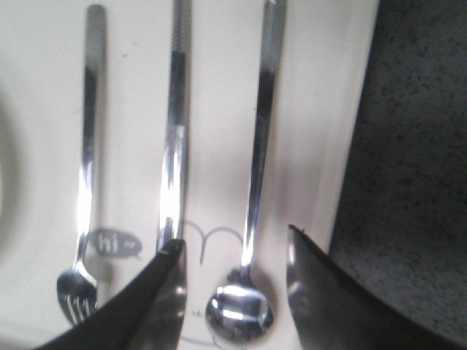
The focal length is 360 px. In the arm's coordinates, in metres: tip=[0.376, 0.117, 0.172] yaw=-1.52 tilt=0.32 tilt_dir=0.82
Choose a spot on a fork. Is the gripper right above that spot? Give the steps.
Fork: at (76, 287)
Spot straight below the gripper: (268, 212)
Error right in the image ≈ -0.099 m
Error up in the image ≈ -0.039 m
Image right, in the arm's axes = (cos(yaw), sin(yaw)) = (cos(-1.52), sin(-1.52)) = (0.051, -0.999)
Image up, in the arm's axes = (-sin(yaw), cos(yaw)) = (0.999, 0.051)
Move = error right × image right + error up × image up = -0.099 × (0.051, -0.999) + (-0.039) × (0.999, 0.051) = (-0.044, 0.097) m
Goal = tip + move = (0.376, 0.117) + (-0.044, 0.097) = (0.332, 0.214) m
Length of the move = √((-0.044)² + 0.097²) = 0.107 m
Lined up (within 0.02 m)? 0.107 ≥ 0.02, so no
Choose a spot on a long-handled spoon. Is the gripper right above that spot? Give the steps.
Long-handled spoon: at (238, 313)
Spot straight below the gripper: (268, 212)
Error right in the image ≈ -0.015 m
Error up in the image ≈ -0.050 m
Image right, in the arm's axes = (cos(yaw), sin(yaw)) = (cos(-1.52), sin(-1.52)) = (0.051, -0.999)
Image up, in the arm's axes = (-sin(yaw), cos(yaw)) = (0.999, 0.051)
Move = error right × image right + error up × image up = -0.015 × (0.051, -0.999) + (-0.050) × (0.999, 0.051) = (-0.051, 0.012) m
Goal = tip + move = (0.376, 0.117) + (-0.051, 0.012) = (0.325, 0.129) m
Length of the move = √((-0.051)² + 0.012²) = 0.052 m
Lined up (within 0.02 m)? 0.052 ≥ 0.02, so no
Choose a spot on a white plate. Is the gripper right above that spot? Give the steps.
White plate: at (328, 32)
Spot straight below the gripper: (268, 212)
Error right in the image ≈ 0.027 m
Error up in the image ≈ 0.085 m
Image right, in the arm's axes = (cos(yaw), sin(yaw)) = (cos(-1.52), sin(-1.52)) = (0.051, -0.999)
Image up, in the arm's axes = (-sin(yaw), cos(yaw)) = (0.999, 0.051)
Move = error right × image right + error up × image up = 0.027 × (0.051, -0.999) + 0.085 × (0.999, 0.051) = (0.086, -0.023) m
Goal = tip + move = (0.376, 0.117) + (0.086, -0.023) = (0.462, 0.094) m
Length of the move = √(0.086² + (-0.023)²) = 0.089 m
Lined up (within 0.02 m)? 0.089 ≥ 0.02, so no
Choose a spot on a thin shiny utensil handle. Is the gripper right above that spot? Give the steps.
Thin shiny utensil handle: at (95, 44)
Spot straight below the gripper: (268, 212)
Error right in the image ≈ -0.086 m
Error up in the image ≈ 0.085 m
Image right, in the arm's axes = (cos(yaw), sin(yaw)) = (cos(-1.52), sin(-1.52)) = (0.051, -0.999)
Image up, in the arm's axes = (-sin(yaw), cos(yaw)) = (0.999, 0.051)
Move = error right × image right + error up × image up = -0.086 × (0.051, -0.999) + 0.085 × (0.999, 0.051) = (0.081, 0.090) m
Goal = tip + move = (0.376, 0.117) + (0.081, 0.090) = (0.457, 0.207) m
Length of the move = √(0.081² + 0.090²) = 0.121 m
Lined up (within 0.02 m)? 0.121 ≥ 0.02, so no
